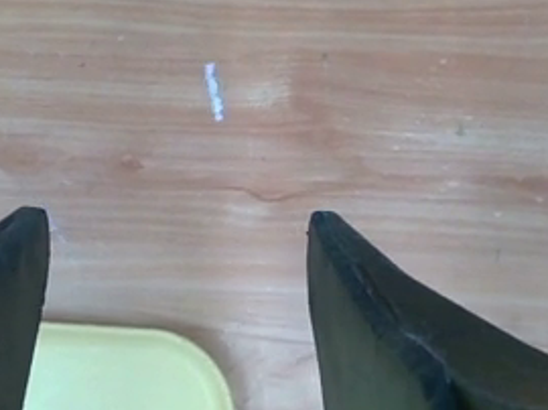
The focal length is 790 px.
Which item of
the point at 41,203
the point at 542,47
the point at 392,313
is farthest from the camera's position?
the point at 542,47

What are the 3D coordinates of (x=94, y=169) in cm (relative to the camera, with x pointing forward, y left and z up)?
(33.4, 7.7, 1.5)

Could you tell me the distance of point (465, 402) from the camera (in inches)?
2.62

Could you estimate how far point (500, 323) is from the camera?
1.114 feet

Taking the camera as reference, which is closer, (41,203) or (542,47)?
(41,203)

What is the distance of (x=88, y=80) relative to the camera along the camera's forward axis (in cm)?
33.7

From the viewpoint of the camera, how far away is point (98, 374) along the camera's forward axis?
12.70 inches

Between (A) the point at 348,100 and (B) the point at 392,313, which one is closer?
(B) the point at 392,313

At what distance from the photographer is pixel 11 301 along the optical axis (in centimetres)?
12.2

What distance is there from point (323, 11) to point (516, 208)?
0.118 metres

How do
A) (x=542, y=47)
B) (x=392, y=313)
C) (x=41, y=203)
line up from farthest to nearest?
(x=542, y=47) > (x=41, y=203) > (x=392, y=313)

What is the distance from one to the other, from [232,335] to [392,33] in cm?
14.8

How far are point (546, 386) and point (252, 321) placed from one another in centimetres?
26.2

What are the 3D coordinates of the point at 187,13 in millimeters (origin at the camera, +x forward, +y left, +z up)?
(343, 38, 85)

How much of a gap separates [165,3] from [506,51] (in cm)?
15.2

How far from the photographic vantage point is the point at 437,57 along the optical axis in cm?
34.9

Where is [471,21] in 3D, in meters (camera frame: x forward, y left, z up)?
(0.352, -0.088, 0.082)

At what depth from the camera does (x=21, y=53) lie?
33.6 centimetres

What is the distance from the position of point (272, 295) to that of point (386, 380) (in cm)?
24.5

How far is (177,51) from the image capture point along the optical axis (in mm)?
341

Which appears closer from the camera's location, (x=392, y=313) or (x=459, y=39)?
(x=392, y=313)

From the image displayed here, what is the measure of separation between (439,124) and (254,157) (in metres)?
0.081

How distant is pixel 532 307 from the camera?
341 millimetres
